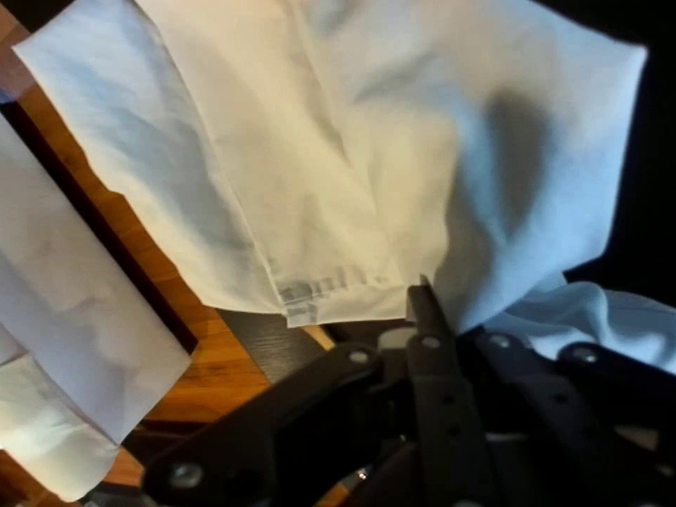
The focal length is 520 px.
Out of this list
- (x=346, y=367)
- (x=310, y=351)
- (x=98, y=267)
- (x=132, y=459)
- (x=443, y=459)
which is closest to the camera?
(x=443, y=459)

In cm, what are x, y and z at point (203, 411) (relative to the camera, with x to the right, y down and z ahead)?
(-61.1, 72.2, 235.9)

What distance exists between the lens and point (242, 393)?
2113 millimetres

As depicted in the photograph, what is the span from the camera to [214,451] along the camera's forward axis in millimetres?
91

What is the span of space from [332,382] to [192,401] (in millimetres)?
2418

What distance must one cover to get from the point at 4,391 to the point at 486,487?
1.600 m

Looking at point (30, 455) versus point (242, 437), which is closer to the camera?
point (242, 437)

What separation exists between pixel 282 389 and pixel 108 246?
6.098ft

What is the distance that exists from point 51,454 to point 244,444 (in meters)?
1.641

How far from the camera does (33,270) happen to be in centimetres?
153.9

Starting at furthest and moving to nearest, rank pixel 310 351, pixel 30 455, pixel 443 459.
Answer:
pixel 30 455
pixel 310 351
pixel 443 459

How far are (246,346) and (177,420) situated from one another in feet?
7.512

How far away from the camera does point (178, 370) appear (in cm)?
189.4

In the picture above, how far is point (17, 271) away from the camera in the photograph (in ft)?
4.920

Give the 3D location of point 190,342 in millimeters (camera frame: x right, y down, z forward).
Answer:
(-567, 343, 1992)

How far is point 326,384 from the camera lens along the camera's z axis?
110 mm

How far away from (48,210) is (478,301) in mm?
1767

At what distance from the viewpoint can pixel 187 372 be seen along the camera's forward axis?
7.210 ft

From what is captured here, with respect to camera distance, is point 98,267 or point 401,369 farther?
point 98,267

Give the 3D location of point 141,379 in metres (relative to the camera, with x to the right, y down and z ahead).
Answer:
(-0.664, 0.427, 1.758)

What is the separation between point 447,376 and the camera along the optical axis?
0.107m

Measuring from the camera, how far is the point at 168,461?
0.088 metres

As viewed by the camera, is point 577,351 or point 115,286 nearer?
point 577,351
